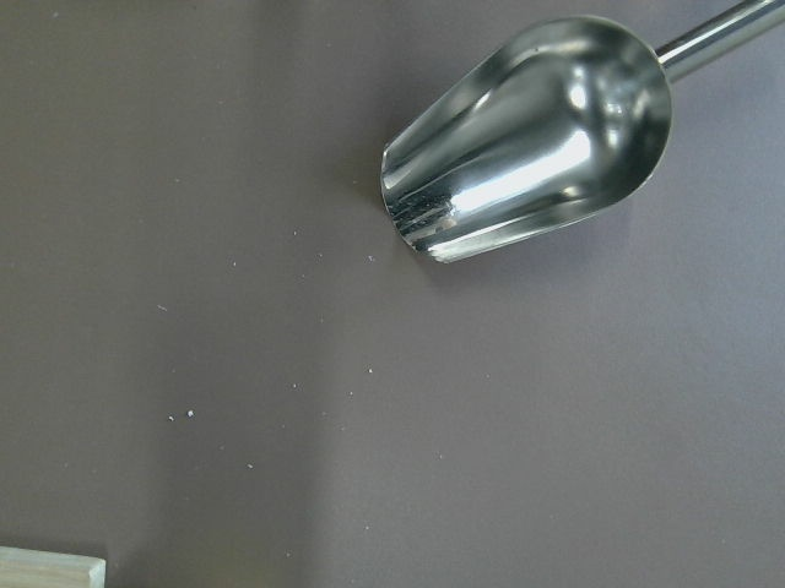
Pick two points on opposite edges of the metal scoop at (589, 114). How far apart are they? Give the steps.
Actual size ≈ 9.5 cm
Opposite edges: (524, 30), (643, 183)
Apparent size = √((643 - 524)² + (183 - 30)²) = 194 px
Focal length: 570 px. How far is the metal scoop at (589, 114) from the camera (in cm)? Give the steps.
Distance = focal length × actual size / apparent size = 570 × 9.5 / 194 = 27.9 cm
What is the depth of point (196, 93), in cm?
31.5
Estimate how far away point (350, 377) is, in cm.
31.5
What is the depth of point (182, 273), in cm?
31.5
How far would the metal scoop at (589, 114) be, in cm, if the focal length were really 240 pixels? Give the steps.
Distance = focal length × actual size / apparent size = 240 × 9.5 / 194 = 11.8 cm
